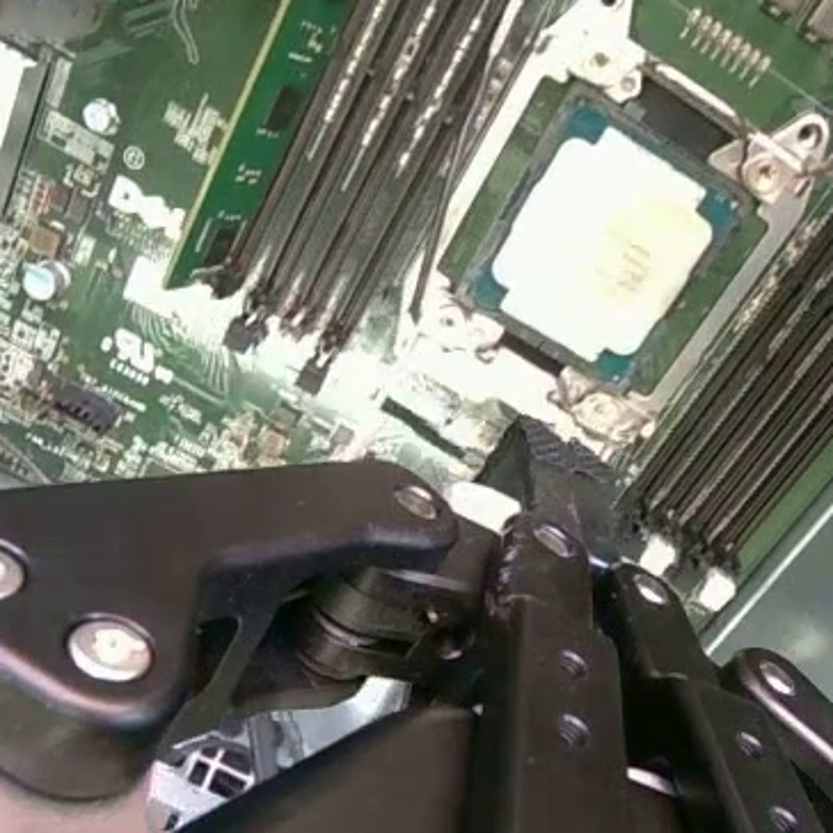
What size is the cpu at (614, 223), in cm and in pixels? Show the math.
Physical size ≈ 4.9 cm
Endpoints: (548, 334), (656, 156)
Apparent size = √((656 - 548)² + (334 - 156)²) = 208 px
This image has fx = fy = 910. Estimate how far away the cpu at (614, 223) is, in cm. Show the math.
Distance = focal length × physical size / apparent size = 910 × 4.9 / 208 = 21.4 cm
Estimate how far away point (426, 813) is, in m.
0.07
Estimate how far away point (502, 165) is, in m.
0.22
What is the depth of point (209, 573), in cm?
8.4
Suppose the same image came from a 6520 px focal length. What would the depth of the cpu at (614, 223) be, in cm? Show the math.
Distance = focal length × physical size / apparent size = 6520 × 4.9 / 208 = 153.6 cm
